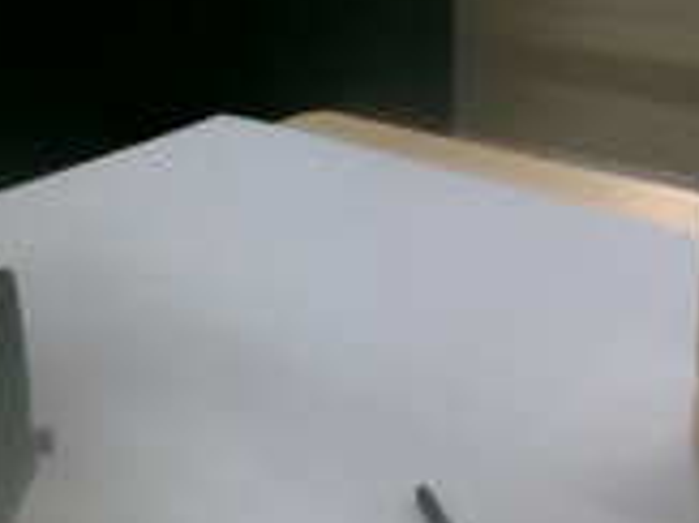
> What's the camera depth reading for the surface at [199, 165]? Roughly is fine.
Roughly 659 mm
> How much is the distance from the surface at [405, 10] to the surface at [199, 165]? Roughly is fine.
Roughly 853 mm
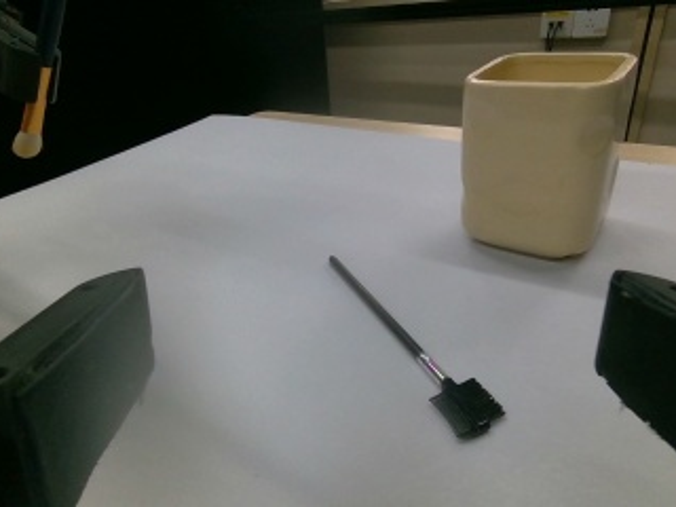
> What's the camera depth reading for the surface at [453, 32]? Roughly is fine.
Roughly 1466 mm
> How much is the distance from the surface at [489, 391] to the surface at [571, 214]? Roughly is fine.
Roughly 120 mm
